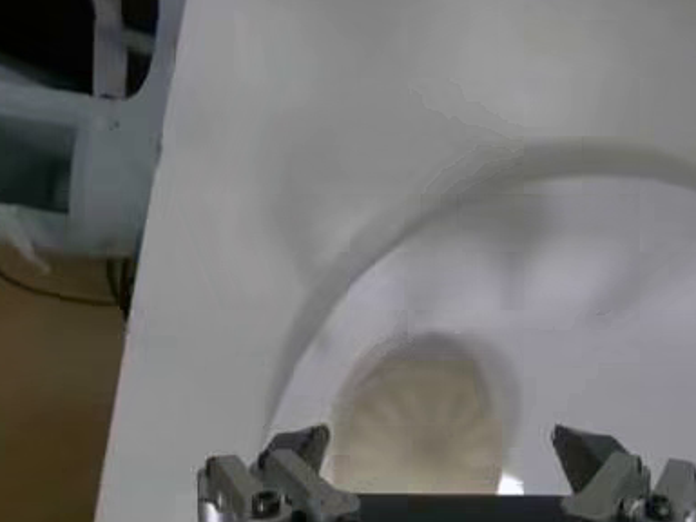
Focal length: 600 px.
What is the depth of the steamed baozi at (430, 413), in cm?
29.6
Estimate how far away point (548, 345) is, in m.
0.30
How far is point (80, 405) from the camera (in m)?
0.99
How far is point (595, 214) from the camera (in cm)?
28.1
